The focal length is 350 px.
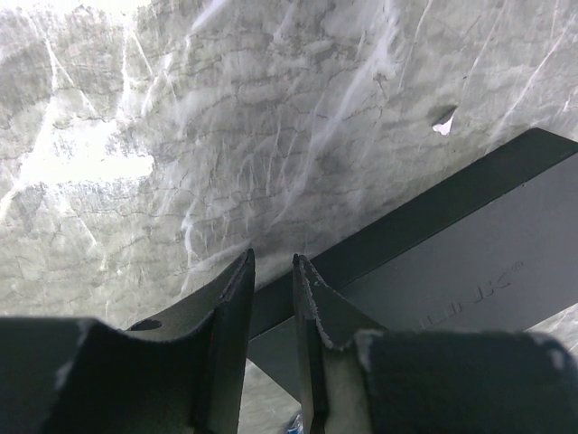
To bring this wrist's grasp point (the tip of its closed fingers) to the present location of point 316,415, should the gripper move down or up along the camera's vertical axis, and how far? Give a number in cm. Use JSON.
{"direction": "down", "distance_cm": 2.0}

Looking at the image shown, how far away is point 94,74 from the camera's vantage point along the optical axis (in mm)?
108

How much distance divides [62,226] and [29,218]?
11mm

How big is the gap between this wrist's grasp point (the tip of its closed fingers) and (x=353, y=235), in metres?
0.039

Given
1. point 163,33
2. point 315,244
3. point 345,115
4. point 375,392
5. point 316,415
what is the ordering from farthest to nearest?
point 315,244
point 345,115
point 163,33
point 316,415
point 375,392

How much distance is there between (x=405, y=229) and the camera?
14.9cm

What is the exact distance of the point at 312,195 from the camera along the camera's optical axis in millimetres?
147

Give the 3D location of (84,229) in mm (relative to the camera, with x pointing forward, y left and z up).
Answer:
(134, 77, -4)

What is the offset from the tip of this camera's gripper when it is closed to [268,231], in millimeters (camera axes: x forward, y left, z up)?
(2, 2, 12)

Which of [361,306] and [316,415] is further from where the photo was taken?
[361,306]

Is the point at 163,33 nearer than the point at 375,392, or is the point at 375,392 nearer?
the point at 375,392

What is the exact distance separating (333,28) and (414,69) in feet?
0.114

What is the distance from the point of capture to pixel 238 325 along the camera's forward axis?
0.374ft

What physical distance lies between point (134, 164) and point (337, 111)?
0.076 metres

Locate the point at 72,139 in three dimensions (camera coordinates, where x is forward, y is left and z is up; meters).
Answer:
(0.117, 0.072, 0.026)

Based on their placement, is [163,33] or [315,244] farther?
[315,244]

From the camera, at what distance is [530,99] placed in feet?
0.477

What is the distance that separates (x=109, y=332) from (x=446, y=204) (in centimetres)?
13.8

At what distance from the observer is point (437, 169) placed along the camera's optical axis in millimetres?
154

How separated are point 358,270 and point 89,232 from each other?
10.7 cm

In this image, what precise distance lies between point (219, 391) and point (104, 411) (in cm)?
5.0

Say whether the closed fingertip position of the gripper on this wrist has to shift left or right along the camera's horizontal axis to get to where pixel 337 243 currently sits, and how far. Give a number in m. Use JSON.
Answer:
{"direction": "right", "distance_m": 0.029}

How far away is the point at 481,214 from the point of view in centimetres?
13.9

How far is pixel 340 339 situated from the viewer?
6.8 centimetres

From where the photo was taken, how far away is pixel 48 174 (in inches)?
4.74

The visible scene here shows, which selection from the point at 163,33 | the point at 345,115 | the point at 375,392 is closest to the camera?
the point at 375,392

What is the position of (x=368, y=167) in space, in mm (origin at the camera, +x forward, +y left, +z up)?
(146, -33, 21)
